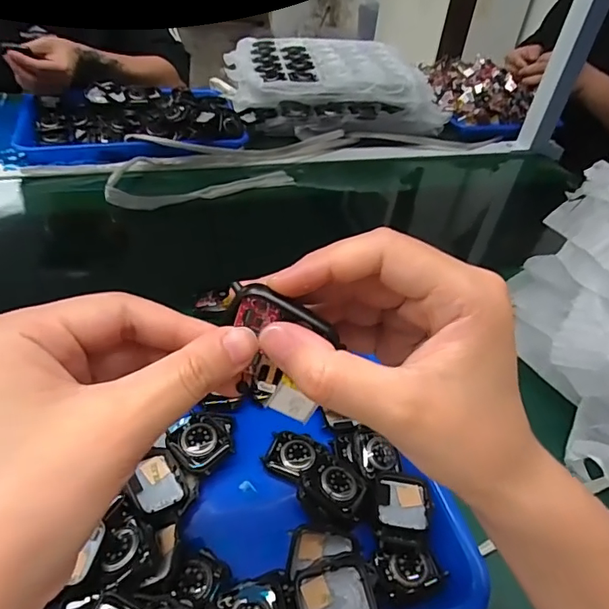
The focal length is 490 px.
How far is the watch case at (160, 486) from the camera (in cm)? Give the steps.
Edges: (144, 458), (175, 506)
Actual span ≈ 3.7 cm
Apparent span = √((175 − 144)² + (506 − 458)²) = 57 px
Depth = focal length × actual span ÷ apparent span = 490 × 3.7 ÷ 57 = 31.8 cm
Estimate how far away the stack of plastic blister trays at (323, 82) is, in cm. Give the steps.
Edges: (229, 94), (434, 94)
Actual span ≈ 35.7 cm
Apparent span = 434 − 229 = 205 px
Depth = focal length × actual span ÷ apparent span = 490 × 35.7 ÷ 205 = 85.3 cm
